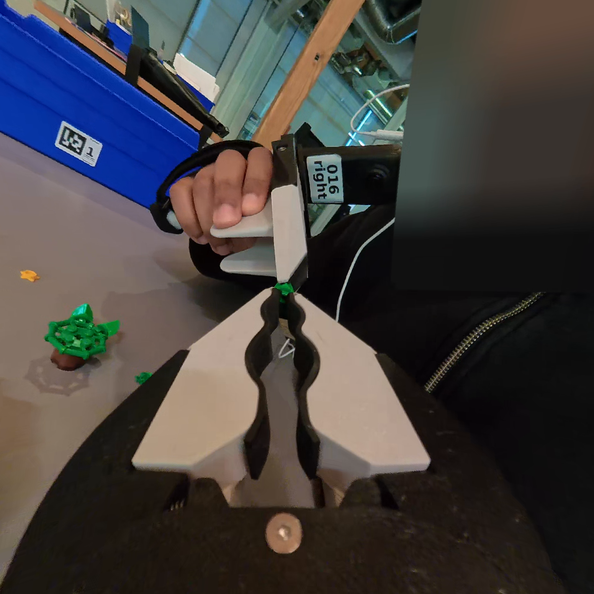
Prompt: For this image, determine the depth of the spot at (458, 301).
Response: Approx. 233 millimetres

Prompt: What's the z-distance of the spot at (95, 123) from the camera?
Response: Approx. 359 millimetres

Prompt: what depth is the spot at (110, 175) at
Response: Approx. 394 millimetres

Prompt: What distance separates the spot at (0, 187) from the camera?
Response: Approx. 264 millimetres

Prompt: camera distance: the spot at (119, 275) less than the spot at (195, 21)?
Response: Yes

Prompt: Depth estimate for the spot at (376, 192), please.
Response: Approx. 270 millimetres

